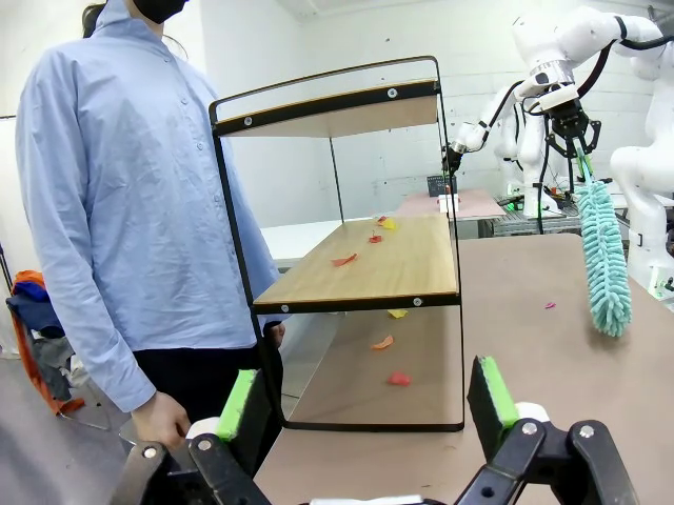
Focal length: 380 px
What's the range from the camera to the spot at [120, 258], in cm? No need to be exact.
Approximately 48cm.
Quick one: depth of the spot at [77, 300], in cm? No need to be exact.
Approximately 40cm.
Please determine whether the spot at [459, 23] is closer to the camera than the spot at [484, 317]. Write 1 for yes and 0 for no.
0
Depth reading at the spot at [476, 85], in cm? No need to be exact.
Approximately 308cm.
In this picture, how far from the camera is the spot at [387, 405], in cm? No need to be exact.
Approximately 43cm.
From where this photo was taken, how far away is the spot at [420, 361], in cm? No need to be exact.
Approximately 51cm.
